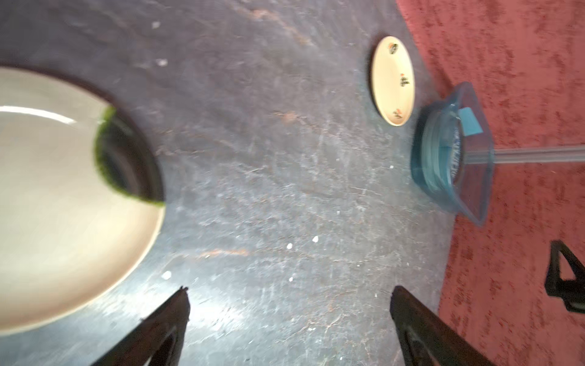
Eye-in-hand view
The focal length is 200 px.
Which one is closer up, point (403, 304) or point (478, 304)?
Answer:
I'd say point (403, 304).
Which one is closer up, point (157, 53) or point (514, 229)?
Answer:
I'd say point (157, 53).
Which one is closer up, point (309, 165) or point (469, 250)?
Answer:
I'd say point (309, 165).
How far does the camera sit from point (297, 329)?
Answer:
Point (297, 329) sits about 29.4 cm away.
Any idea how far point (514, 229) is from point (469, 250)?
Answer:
Close to 13.0 cm.
